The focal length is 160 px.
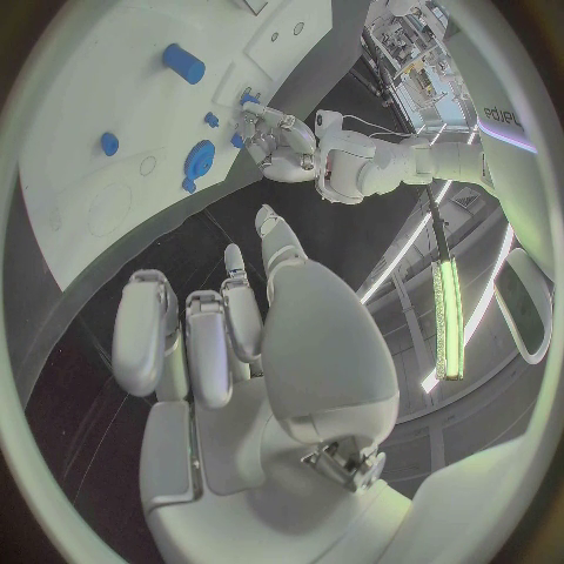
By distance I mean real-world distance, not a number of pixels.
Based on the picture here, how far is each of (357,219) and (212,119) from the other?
119.4cm

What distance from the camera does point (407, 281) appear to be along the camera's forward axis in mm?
2465

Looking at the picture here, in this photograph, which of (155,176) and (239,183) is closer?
(155,176)

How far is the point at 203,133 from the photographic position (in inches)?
7.41

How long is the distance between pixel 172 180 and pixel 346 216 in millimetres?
1142

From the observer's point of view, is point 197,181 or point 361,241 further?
point 361,241

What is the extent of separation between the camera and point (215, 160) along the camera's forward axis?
0.280 metres

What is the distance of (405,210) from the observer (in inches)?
44.95

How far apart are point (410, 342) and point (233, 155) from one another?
319.3 cm

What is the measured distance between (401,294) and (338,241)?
1.962 m

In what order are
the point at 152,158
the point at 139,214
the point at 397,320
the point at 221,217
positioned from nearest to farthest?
the point at 152,158, the point at 139,214, the point at 221,217, the point at 397,320

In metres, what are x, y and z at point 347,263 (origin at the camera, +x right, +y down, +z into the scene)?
(0.561, -0.118, 1.199)

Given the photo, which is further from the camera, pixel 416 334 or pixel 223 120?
pixel 416 334

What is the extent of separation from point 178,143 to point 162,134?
37 mm

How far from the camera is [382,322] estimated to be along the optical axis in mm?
2512

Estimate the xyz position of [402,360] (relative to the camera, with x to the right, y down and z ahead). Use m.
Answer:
(2.190, 1.096, 2.139)

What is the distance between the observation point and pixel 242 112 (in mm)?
220

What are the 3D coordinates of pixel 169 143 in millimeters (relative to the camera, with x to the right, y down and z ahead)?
(-137, -141, 145)

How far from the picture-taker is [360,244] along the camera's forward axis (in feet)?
3.842

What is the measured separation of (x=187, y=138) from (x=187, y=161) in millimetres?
36

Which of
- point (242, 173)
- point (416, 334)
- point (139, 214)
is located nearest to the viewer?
point (139, 214)

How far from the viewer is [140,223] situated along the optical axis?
19.4 cm

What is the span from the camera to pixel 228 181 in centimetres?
43.2
